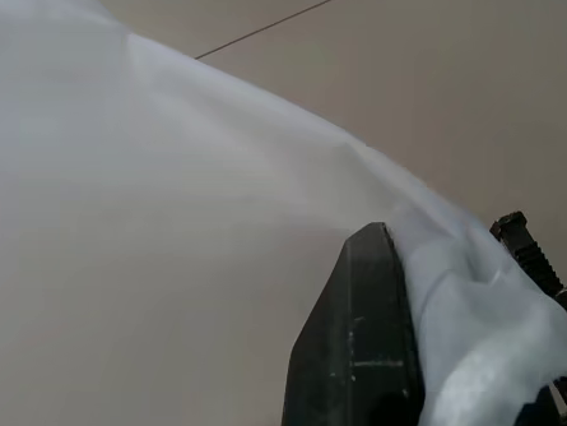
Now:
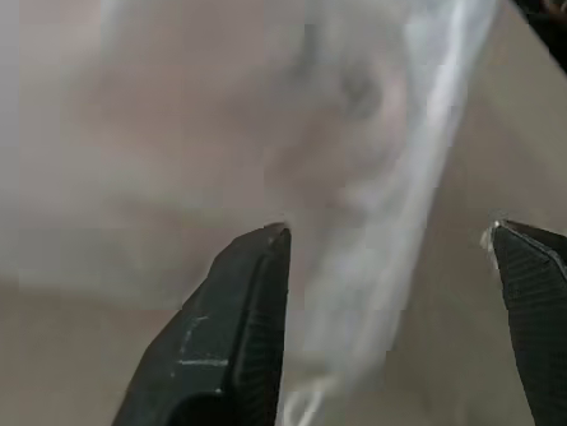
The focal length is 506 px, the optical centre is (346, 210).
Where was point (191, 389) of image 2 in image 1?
on the gripper
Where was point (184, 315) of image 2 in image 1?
on the gripper
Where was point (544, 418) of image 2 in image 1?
on the gripper
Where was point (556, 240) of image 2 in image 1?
on the gripper
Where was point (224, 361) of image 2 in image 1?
on the gripper
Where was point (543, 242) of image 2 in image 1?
on the gripper
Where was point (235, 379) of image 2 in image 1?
on the gripper
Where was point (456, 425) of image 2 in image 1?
out of view
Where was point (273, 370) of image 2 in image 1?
on the gripper
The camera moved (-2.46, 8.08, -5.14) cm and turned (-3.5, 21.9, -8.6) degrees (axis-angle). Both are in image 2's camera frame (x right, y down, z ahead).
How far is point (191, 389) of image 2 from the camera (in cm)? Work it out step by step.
Same point in image 1: it moves with the camera, so can't triangulate
Depth: about 5.8 cm
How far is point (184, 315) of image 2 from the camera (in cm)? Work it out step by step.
Same point in image 1: it moves with the camera, so can't triangulate
Depth: about 6.9 cm
